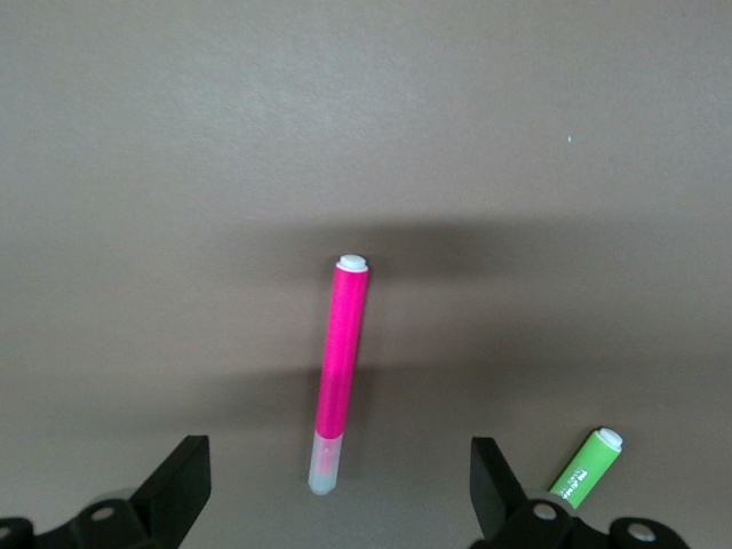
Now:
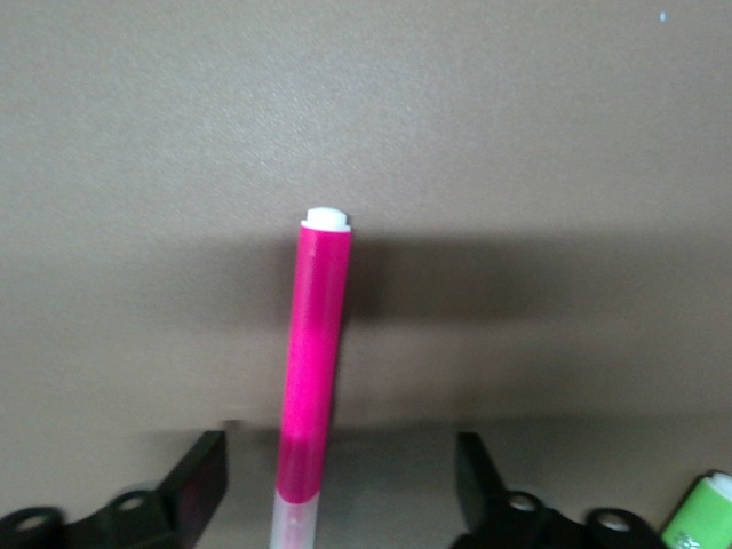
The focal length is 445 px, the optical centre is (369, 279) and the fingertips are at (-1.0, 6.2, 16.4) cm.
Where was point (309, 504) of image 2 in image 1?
[337, 440]
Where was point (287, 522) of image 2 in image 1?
[322, 451]
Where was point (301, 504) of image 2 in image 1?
[332, 439]
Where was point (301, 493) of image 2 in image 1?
[332, 431]
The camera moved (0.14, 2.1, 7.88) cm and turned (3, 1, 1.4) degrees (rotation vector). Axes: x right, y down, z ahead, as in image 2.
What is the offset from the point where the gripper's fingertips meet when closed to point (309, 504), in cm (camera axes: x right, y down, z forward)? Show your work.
Same point in image 1: (337, 440)
Lens distortion: small
Corrected for the turn = (337, 440) rotated by (-3, -1, -1.4) degrees = (333, 468)
Shift in y = 468 - 504 = -36 px
Pixels from centre = 468 - 279 = 189 px
Depth = (focal length * move down - pixels from centre * move ahead) / shift = (445 * 2.1 - 189 * 7.88) / (-36) = (934.5 - 1489.32) / (-36) = -554.82 / (-36) = 15.4 cm
Right of the camera = (x - centre x) * depth / focal length = (309 - 369) * 15.4 / 445 = -2.1 cm
Down from the camera = (y - centre y) * depth / focal length = (504 - 279) * 15.4 / 445 = 7.8 cm
Offset = (right, down, depth) - fingertips = (-2.1, 7.8, 15.4) - (-1.0, 6.2, 16.4) = (-1.1, 1.6, -1.0) cm
Between the fingers? maybe
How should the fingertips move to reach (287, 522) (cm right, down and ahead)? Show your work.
Same point in image 1: (322, 451)
Lens distortion: small
Corrected for the turn = (322, 451) rotated by (-3, -1, -1.4) degrees = (318, 480)
Shift in y = 480 - 522 = -42 px
Pixels from centre = 480 - 279 = 201 px
Depth = (focal length * move down - pixels from centre * move ahead) / shift = (445 * 2.1 - 201 * 7.88) / (-42) = (934.5 - 1583.88) / (-42) = -649.38 / (-42) = 15.5 cm
Right of the camera = (x - centre x) * depth / focal length = (287 - 369) * 15.5 / 445 = -2.9 cm
Down from the camera = (y - centre y) * depth / focal length = (522 - 279) * 15.5 / 445 = 8.5 cm
Offset = (right, down, depth) - fingertips = (-2.9, 8.5, 15.5) - (-1.0, 6.2, 16.4) = (-1.9, 2.3, -0.9) cm
Between the fingers? no
